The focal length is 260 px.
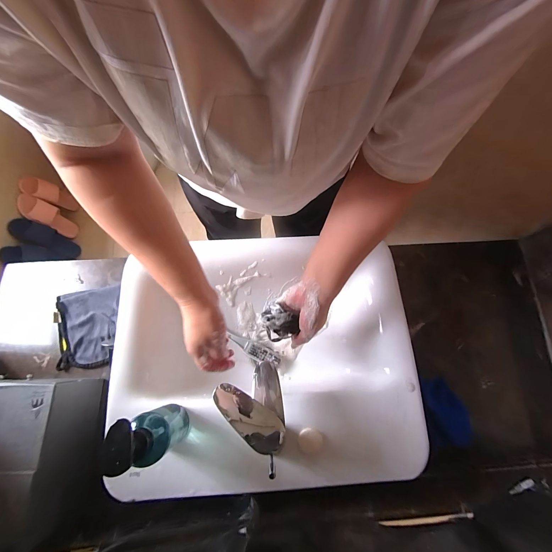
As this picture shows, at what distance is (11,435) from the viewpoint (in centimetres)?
39.9

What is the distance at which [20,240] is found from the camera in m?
1.213

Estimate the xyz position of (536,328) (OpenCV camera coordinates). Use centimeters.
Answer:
(61.9, 12.4, 62.3)

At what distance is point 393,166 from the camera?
0.290 m

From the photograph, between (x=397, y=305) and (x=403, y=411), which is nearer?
(x=403, y=411)

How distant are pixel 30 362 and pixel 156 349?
307mm

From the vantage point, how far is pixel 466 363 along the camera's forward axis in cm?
59.3

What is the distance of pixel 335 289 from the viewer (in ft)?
1.394

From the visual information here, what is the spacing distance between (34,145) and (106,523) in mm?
1704

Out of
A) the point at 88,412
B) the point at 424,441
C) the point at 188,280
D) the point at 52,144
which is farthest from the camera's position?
the point at 88,412

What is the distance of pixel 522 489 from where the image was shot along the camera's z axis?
423mm

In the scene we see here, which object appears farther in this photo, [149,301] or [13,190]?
[13,190]

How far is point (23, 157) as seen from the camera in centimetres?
129.6

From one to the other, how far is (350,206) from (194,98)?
0.750 ft

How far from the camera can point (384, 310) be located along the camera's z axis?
0.542 metres

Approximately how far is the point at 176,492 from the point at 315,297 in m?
0.375

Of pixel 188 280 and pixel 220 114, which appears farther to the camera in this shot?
pixel 188 280

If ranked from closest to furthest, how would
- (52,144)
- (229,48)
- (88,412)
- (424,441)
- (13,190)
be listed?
(229,48), (52,144), (424,441), (88,412), (13,190)

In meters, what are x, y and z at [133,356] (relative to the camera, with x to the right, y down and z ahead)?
(-0.260, 0.147, 0.480)

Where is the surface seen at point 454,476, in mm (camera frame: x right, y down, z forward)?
(311, 349, 458)

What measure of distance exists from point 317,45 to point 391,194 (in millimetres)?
186

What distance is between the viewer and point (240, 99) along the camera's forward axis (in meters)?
0.204

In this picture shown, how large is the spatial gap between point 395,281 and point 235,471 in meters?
0.445
